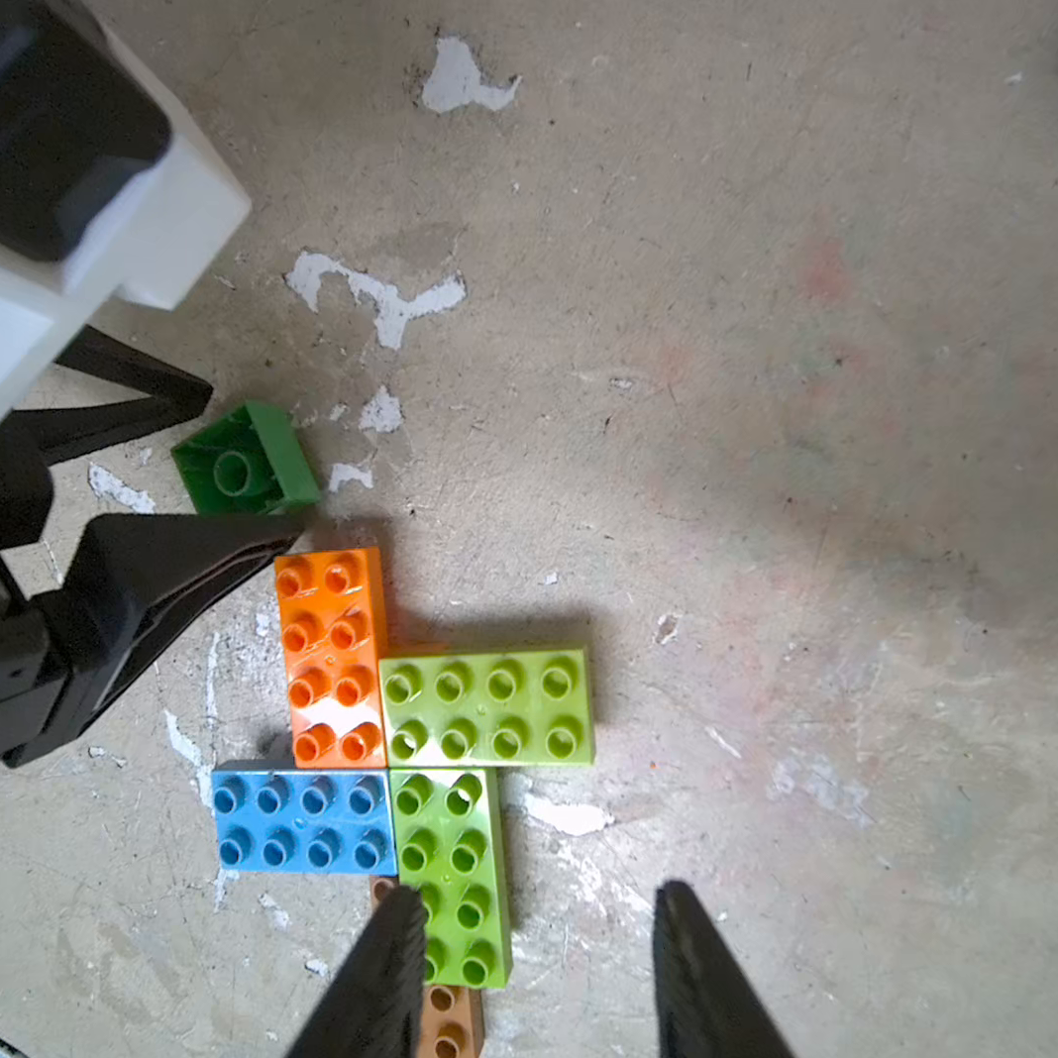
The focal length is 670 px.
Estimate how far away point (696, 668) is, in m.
0.202
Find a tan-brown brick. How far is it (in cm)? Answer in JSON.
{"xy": [454, 1028], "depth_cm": 21.5}
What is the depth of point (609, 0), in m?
0.194
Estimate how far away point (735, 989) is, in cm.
7.4
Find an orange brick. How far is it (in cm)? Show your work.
Location: (332, 660)
Opposite edges: (326, 552), (347, 768)
Size in the image = √((347 - 326)² + (768 - 552)²) = 217 px
True size ≈ 6.2 cm
Distance from the camera = focal length · true size / size in the image = 670 · 6.2 / 217 = 19.1 cm
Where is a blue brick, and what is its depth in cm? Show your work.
Location: (303, 818)
Opposite edges: (302, 874), (306, 770)
Size in the image = √((306 - 302)² + (874 - 770)²) = 104 px
True size ≈ 3.2 cm
Distance from the camera = focal length · true size / size in the image = 670 · 3.2 / 104 = 20.6 cm
